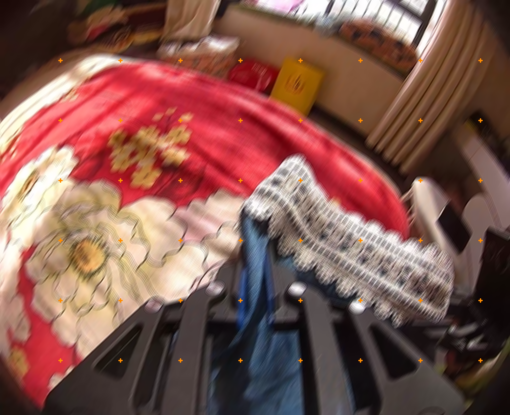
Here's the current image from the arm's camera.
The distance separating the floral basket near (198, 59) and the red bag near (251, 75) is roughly 40.4 centimeters.
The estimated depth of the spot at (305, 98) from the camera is 115.2 centimeters.
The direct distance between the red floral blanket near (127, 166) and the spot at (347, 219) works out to 21.2 centimeters.
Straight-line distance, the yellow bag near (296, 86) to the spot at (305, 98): 10.7 centimeters.
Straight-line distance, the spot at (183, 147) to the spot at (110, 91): 24.4 centimeters.
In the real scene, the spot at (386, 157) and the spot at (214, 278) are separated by 133.8 centimeters, point to point.
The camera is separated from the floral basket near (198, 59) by 96.3 centimeters.
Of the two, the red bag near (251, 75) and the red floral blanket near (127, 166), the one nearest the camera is the red floral blanket.
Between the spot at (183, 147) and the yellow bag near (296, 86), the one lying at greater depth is the yellow bag near (296, 86).
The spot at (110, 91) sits 24.3 centimeters from the camera.
